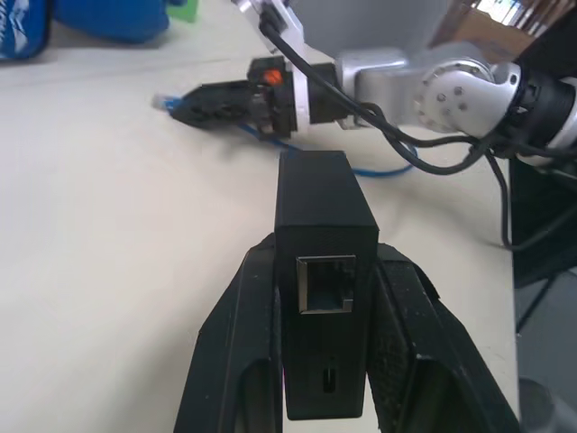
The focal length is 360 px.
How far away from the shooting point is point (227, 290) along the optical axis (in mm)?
72

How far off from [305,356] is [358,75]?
250mm

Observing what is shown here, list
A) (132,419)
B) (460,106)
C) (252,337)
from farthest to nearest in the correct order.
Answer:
(460,106) > (132,419) > (252,337)

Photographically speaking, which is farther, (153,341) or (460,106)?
(460,106)

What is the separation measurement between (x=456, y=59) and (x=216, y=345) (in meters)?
0.271

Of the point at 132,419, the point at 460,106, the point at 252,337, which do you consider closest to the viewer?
the point at 252,337

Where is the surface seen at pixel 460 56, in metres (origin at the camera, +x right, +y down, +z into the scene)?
(0.125, -0.118, 0.255)

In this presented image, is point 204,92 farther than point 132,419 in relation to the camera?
Yes

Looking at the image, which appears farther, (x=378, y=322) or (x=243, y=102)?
(x=243, y=102)

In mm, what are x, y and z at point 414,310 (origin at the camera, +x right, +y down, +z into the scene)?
(23, 17, 65)

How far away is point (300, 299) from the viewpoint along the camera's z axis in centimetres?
7.5

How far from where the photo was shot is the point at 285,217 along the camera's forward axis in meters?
0.072

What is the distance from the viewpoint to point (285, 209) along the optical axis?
0.076 metres

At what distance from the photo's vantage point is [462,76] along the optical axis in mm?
253

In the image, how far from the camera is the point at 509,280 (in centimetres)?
31.4

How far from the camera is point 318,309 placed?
76 mm

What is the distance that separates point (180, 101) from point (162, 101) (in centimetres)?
4.2

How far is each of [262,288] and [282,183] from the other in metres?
0.032

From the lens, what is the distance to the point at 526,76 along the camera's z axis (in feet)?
0.836

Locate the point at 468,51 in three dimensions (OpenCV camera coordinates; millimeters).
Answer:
(133, -123, 259)

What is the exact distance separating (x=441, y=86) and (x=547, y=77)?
0.083m

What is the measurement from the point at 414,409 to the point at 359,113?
0.766 feet

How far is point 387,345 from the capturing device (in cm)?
6.8
